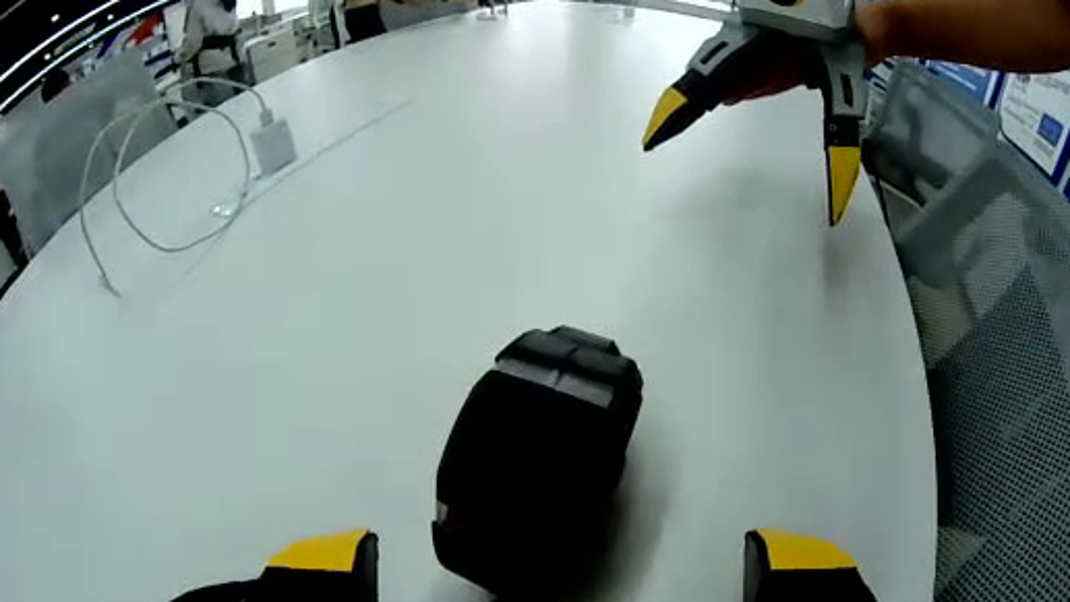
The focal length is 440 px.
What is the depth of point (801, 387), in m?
0.220
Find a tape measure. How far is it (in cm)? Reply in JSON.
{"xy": [539, 485], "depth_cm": 10.0}
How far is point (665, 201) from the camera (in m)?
0.337
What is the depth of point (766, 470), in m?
0.187
